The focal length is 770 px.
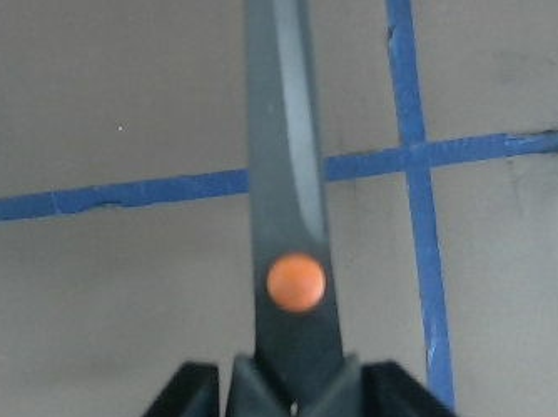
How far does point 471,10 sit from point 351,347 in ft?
0.47

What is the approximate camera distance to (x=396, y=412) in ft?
0.42

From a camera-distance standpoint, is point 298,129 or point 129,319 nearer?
point 298,129

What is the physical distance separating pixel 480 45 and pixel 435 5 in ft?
0.08

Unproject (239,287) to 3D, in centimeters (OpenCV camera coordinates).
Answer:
(-1.6, 3.3, 32.1)

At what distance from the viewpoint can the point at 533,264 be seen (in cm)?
32.4

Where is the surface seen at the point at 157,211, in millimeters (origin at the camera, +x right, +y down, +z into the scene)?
(-50, 1, 314)

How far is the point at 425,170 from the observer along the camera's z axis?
1.034 feet

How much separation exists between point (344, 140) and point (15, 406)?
0.18 meters

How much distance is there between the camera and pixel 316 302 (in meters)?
0.14

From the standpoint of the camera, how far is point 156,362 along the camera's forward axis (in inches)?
12.72

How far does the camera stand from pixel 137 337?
1.054 ft

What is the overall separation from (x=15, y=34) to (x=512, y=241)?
0.712 feet

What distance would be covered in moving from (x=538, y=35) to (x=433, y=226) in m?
0.09

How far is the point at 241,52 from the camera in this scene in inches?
11.89

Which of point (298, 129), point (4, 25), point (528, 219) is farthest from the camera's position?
point (528, 219)

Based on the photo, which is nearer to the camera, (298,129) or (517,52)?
(298,129)

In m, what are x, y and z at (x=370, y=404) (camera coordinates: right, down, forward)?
(0.016, 0.034, 0.138)

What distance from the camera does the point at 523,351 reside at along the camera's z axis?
0.33 meters

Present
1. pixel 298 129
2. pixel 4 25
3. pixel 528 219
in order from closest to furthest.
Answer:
pixel 298 129 < pixel 4 25 < pixel 528 219

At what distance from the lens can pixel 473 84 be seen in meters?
0.31

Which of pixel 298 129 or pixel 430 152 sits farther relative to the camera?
pixel 430 152

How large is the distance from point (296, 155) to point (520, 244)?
0.680 ft
